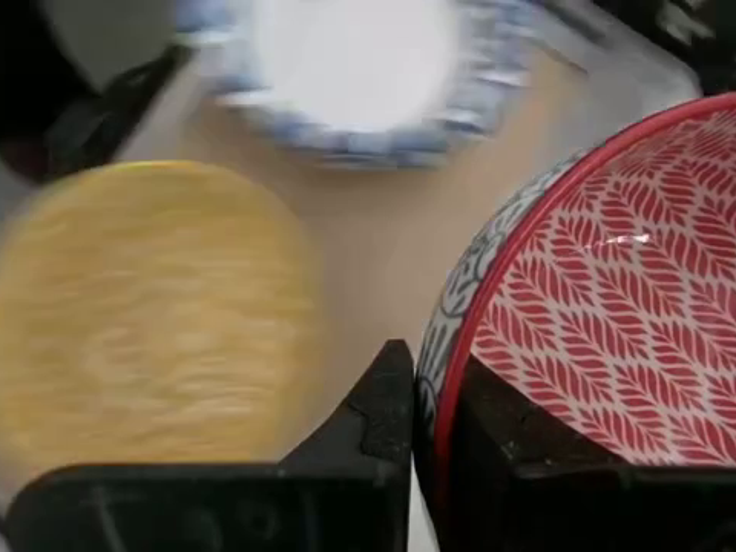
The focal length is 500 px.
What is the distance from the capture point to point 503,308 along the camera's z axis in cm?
12.5

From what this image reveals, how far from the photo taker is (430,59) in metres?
0.31

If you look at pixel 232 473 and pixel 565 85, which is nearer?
pixel 232 473

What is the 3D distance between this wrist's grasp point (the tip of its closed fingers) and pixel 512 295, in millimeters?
33

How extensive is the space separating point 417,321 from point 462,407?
0.23m

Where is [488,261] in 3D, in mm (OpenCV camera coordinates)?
(22, -3, 89)

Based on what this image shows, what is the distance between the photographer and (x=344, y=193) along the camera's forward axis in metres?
0.31

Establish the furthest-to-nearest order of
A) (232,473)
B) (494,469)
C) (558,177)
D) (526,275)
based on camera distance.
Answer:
(526,275) > (558,177) > (494,469) > (232,473)

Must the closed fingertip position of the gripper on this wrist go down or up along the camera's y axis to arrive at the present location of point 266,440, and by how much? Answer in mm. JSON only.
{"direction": "down", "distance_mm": 72}

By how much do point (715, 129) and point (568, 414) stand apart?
7.6cm

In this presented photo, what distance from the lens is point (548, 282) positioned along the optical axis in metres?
0.13

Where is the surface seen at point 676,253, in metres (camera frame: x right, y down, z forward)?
(0.086, -0.006, 0.137)

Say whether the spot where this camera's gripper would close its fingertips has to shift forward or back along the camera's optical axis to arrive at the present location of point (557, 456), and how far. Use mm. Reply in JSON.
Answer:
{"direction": "back", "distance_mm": 50}

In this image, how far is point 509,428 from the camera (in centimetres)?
6.6

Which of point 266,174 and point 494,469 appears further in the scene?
point 266,174

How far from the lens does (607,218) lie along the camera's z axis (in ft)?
0.42

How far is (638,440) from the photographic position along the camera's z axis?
0.13m

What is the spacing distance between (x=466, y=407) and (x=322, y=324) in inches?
8.80

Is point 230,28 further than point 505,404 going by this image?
Yes

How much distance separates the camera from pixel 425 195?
0.32 meters

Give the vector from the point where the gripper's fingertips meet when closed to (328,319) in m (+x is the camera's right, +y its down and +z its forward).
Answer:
(-0.035, 0.007, 0.187)

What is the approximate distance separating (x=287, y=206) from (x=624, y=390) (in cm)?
22.1

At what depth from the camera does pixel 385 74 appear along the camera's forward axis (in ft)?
0.99

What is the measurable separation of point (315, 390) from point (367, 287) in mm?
68

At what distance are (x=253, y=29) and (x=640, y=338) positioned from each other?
0.27m

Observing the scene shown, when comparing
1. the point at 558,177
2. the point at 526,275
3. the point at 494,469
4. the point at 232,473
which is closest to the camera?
the point at 232,473

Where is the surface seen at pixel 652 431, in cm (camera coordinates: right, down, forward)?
(7.8, 4.2, 13.3)
